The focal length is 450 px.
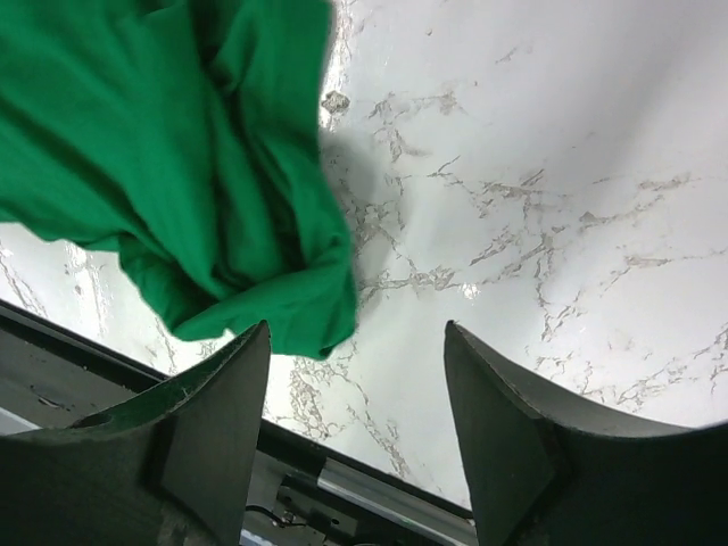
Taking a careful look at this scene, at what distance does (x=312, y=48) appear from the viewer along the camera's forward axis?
19.0 cm

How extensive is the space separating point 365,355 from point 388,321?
0.100 ft

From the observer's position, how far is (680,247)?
0.182 m

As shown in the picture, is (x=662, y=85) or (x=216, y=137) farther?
(x=216, y=137)

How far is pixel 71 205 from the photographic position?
0.250m

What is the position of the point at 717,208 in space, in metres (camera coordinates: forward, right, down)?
(0.172, 0.139, -0.026)

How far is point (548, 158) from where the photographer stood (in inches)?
7.20

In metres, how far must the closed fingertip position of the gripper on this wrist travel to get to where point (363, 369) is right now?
0.126

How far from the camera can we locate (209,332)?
23.2cm

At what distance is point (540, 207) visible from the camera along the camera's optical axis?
0.633 ft

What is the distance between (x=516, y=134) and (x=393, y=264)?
85mm

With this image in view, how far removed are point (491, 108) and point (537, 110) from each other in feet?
0.058

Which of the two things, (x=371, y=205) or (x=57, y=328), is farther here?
(x=57, y=328)

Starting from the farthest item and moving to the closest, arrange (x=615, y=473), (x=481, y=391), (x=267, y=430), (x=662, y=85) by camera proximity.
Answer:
(x=267, y=430) > (x=662, y=85) > (x=481, y=391) > (x=615, y=473)

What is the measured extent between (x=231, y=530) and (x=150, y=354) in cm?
26.1

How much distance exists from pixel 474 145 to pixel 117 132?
0.560ft

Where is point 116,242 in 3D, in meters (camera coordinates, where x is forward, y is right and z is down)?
(0.260, -0.145, -0.018)

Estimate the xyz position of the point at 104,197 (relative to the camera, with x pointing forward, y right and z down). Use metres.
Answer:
(0.233, -0.136, -0.041)

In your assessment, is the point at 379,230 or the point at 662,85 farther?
the point at 379,230

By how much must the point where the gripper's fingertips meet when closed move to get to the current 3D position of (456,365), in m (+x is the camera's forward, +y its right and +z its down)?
(-0.019, 0.030, 0.006)

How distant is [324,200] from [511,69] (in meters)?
0.094

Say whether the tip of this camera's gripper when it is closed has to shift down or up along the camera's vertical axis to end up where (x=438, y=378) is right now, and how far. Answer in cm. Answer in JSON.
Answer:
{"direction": "down", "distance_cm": 3.9}

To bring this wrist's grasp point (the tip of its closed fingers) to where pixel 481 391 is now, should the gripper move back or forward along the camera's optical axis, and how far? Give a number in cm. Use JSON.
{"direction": "back", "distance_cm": 4.6}

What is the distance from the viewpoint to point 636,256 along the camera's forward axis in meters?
0.189

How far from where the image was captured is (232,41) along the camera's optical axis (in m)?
0.187

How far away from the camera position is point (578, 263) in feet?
0.652

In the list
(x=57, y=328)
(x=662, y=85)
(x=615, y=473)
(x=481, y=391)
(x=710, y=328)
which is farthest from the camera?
(x=57, y=328)
